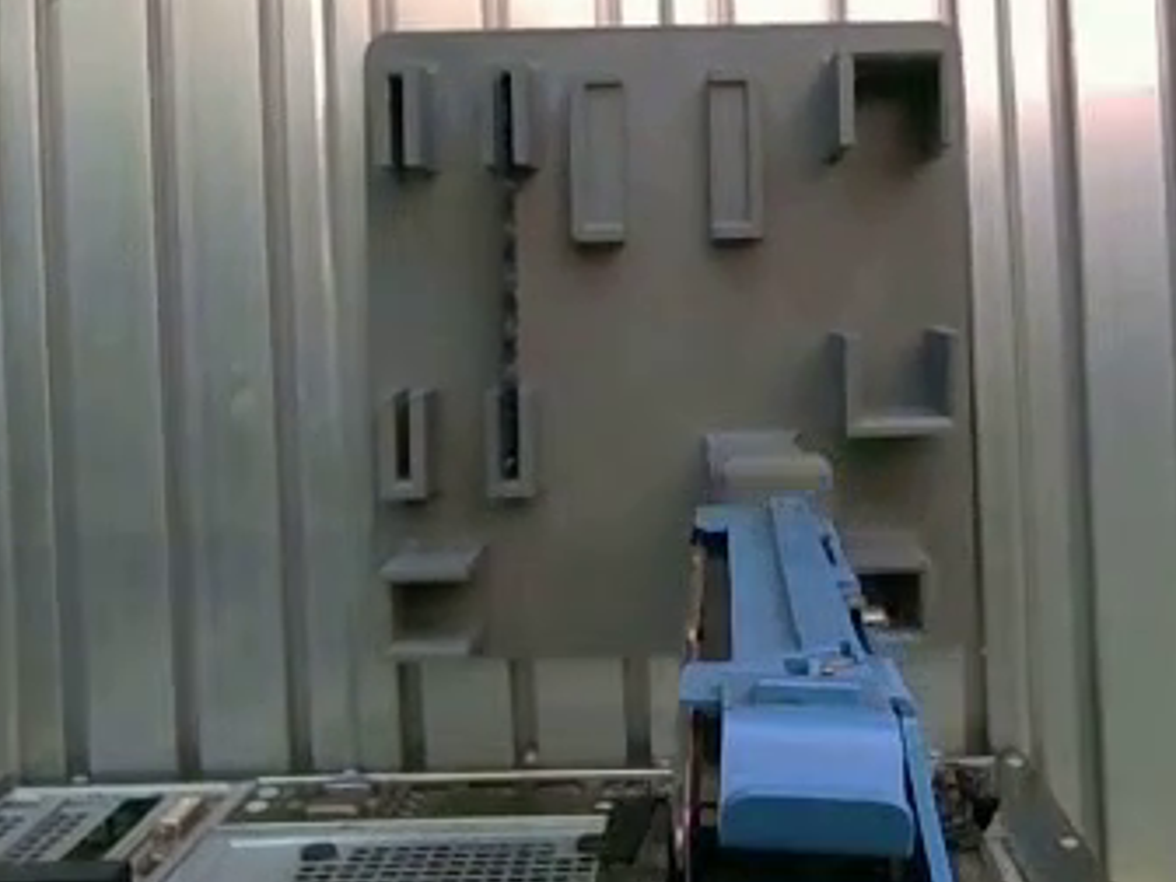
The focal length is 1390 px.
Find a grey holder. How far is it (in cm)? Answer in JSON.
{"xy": [701, 232], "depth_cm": 47.5}
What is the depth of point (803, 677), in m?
0.155
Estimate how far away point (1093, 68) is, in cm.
48.8
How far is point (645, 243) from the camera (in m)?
0.476
